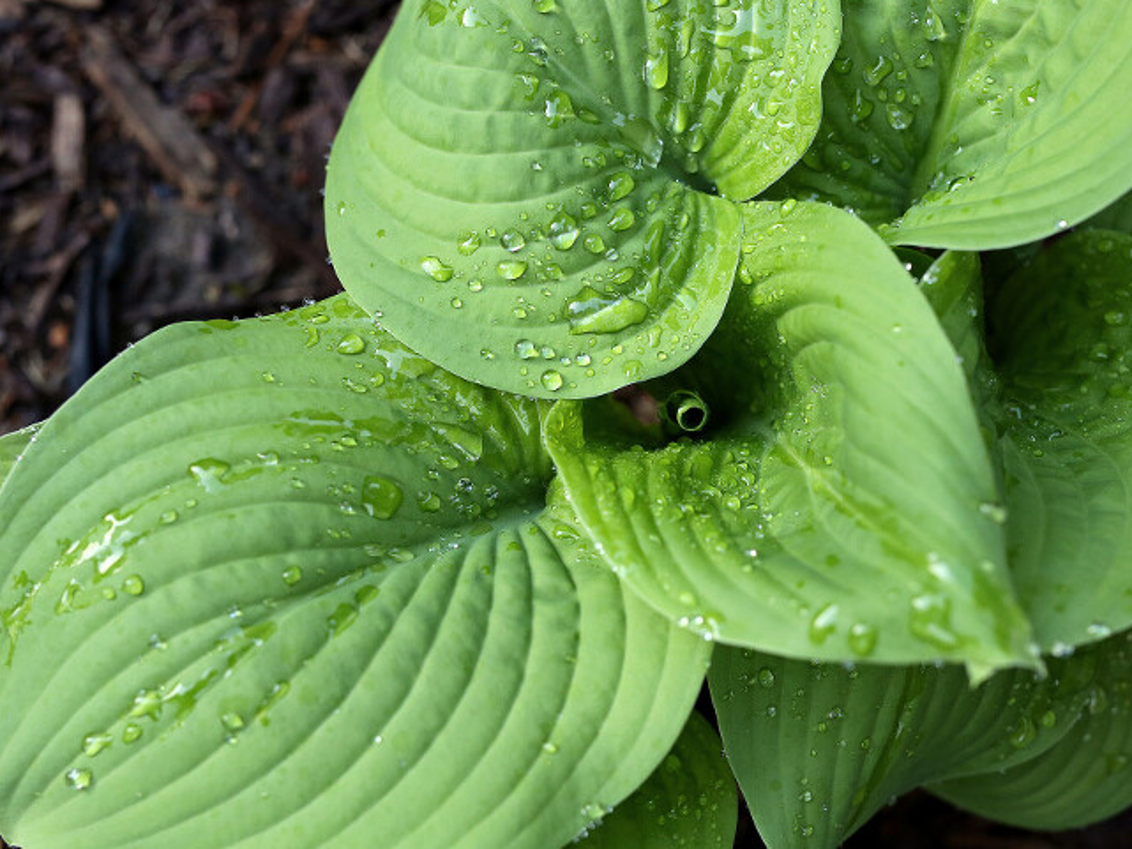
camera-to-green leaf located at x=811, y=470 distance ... 0.43 metres
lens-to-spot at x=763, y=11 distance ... 0.48 metres
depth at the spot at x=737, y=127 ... 0.49 metres
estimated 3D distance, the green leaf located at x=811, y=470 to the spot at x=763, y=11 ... 0.15 metres
